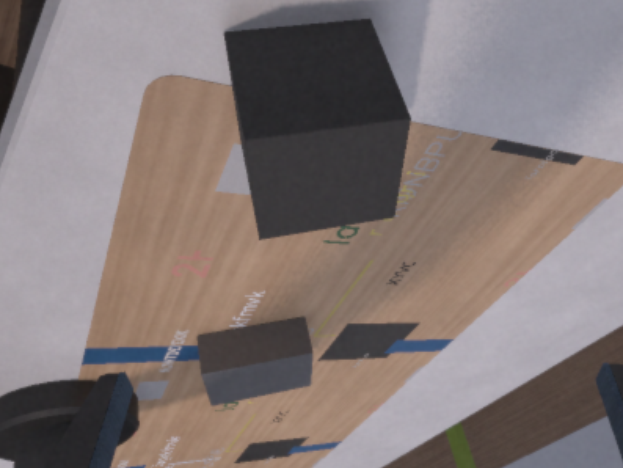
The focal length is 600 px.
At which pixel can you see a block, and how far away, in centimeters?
(317, 124), 17.9 centimeters

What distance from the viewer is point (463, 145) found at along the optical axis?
0.274m

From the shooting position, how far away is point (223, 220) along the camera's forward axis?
11.23 inches

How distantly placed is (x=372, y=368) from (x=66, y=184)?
0.968ft

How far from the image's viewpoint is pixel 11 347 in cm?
33.9

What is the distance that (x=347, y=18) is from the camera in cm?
20.9

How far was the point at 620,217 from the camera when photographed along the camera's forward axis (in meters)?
0.360

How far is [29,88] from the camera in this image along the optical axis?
0.699 ft

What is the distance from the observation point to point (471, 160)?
284 millimetres

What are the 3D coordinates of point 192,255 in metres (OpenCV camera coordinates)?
(-0.057, 0.011, 0.302)

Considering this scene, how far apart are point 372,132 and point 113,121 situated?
0.100 m

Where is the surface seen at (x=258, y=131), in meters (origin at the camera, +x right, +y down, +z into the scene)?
(-0.015, -0.030, 0.178)

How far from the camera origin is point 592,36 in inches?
9.25
